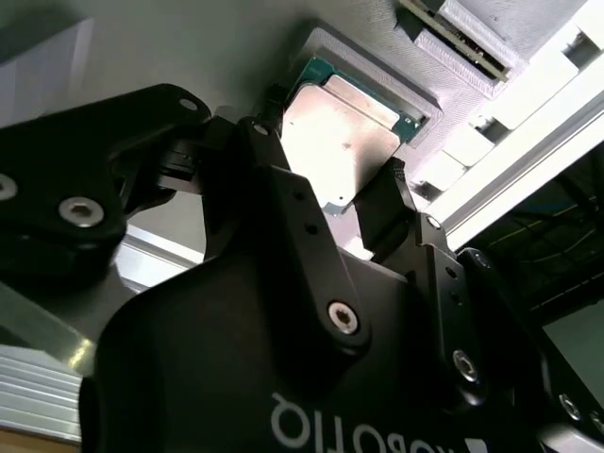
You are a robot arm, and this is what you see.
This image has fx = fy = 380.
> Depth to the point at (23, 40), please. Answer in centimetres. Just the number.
13.4
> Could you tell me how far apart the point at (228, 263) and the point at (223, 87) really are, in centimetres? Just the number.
9.6
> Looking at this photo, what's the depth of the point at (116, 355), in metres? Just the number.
0.056
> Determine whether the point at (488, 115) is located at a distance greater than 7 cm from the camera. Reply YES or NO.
YES.
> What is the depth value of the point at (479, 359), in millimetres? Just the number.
81
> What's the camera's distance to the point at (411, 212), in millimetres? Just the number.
137
